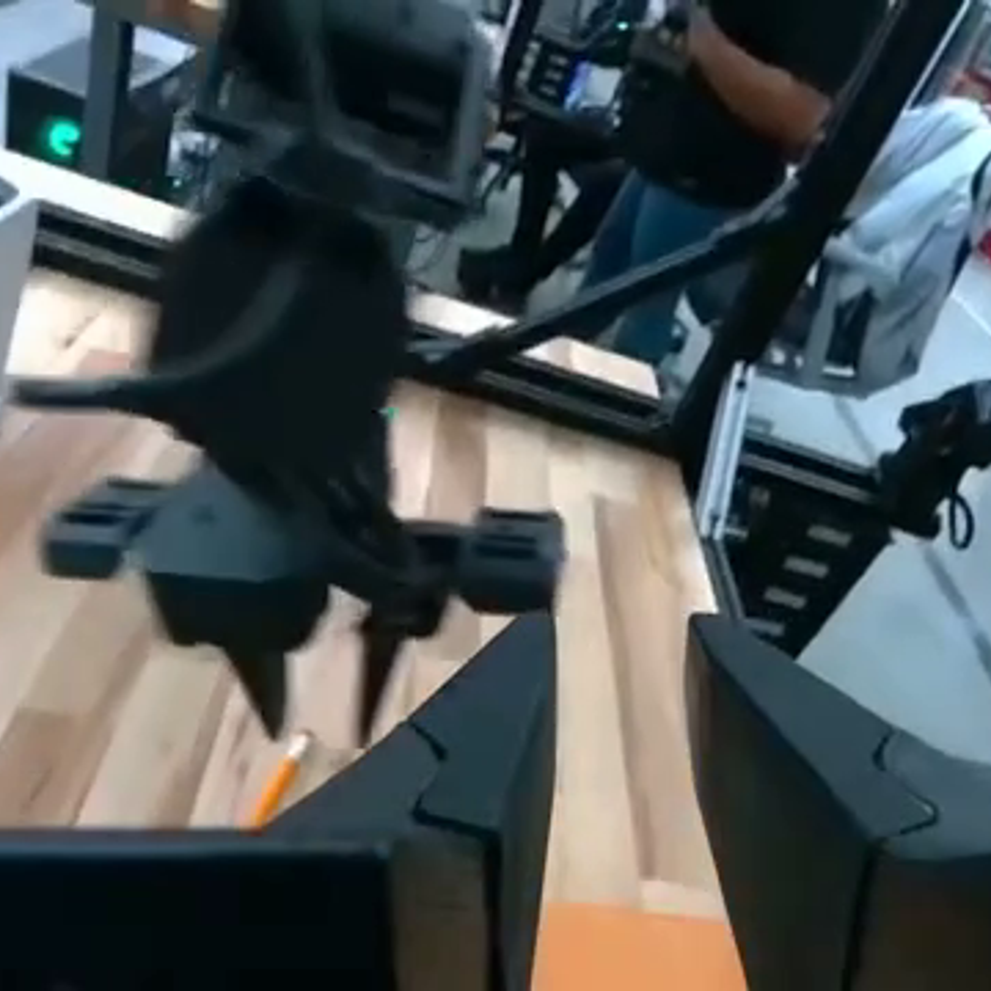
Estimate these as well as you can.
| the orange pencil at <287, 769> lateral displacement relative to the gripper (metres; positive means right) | -0.139 |
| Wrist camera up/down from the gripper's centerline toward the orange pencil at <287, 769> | down |
